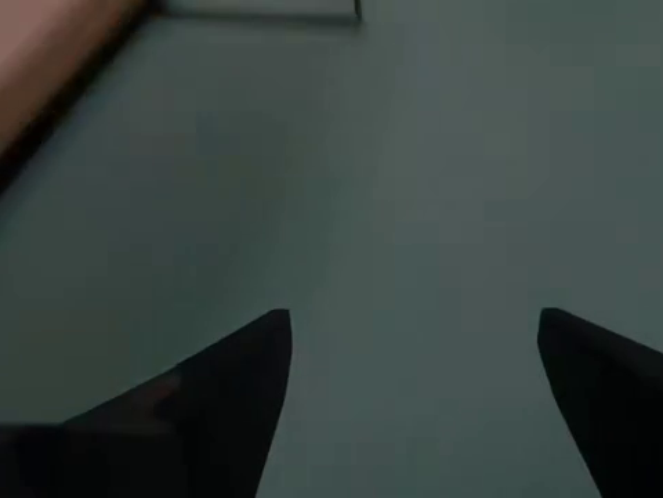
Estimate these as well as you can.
Operator: Is the spot at (x=502, y=394) located more distant from the camera compared to the spot at (x=311, y=357)? Return a boolean.
Robot: false
Operator: Does the spot at (x=576, y=235) lie beyond 5 in of the camera? Return a boolean.
Robot: true
Operator: Which sits closer to the camera, the spot at (x=391, y=303) or the spot at (x=228, y=215), in this frame? Use a full sentence.
Robot: Out of the spot at (x=391, y=303) and the spot at (x=228, y=215), closest to the camera is the spot at (x=391, y=303).
Operator: Which is closer to where the photo was taken from, the spot at (x=28, y=364) or the spot at (x=369, y=363)? Use a full sentence.
Robot: Measured from the camera, the closer of the spot at (x=28, y=364) and the spot at (x=369, y=363) is the spot at (x=369, y=363).
